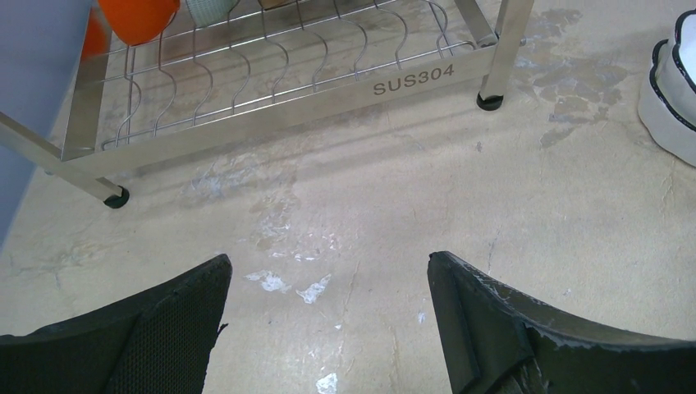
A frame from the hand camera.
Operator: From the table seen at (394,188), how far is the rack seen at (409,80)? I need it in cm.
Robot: 9.1
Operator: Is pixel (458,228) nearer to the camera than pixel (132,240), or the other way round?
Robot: pixel (458,228)
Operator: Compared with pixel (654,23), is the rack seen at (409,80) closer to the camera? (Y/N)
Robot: Y
